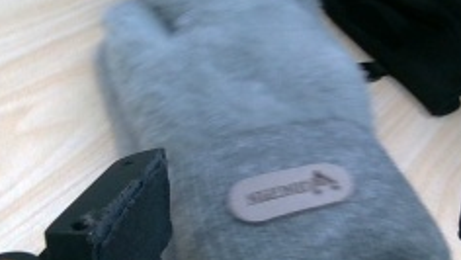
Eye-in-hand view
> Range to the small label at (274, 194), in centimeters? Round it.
Around 14cm.
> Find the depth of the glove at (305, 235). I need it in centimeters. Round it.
Around 13cm.
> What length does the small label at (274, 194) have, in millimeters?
Around 40mm.
